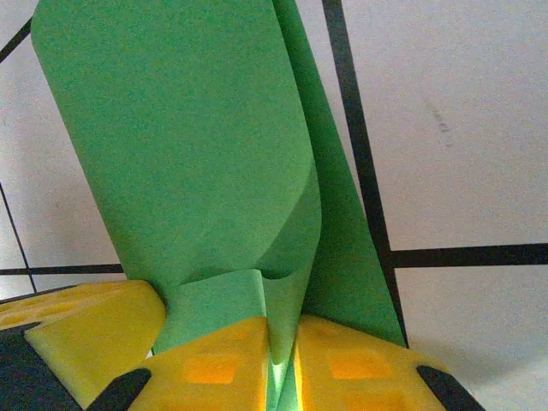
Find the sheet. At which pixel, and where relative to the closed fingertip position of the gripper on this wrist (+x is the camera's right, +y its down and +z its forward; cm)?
(189, 145), offset (-2.6, -5.3, 0.4)

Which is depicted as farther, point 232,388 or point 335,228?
point 335,228

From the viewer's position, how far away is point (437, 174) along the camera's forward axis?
6.6 cm

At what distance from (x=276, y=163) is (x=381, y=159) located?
0.025 m

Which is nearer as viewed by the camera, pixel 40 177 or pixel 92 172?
pixel 92 172

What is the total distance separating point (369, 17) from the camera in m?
0.066

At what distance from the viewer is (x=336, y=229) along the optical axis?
79 mm

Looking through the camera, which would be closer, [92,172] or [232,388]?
[232,388]

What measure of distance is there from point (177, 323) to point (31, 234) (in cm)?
11.0

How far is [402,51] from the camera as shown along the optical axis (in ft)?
0.210

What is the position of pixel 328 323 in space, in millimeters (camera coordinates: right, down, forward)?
(13, 28, 83)

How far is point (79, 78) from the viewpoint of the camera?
0.387ft

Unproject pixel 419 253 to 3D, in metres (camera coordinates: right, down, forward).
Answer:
(0.031, 0.009, 0.071)

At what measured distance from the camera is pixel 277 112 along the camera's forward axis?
80 mm

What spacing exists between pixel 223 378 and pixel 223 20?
0.082 metres

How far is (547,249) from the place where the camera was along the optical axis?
2.32 inches

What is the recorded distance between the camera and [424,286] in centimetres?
7.2

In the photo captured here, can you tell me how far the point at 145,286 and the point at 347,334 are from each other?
0.077 metres
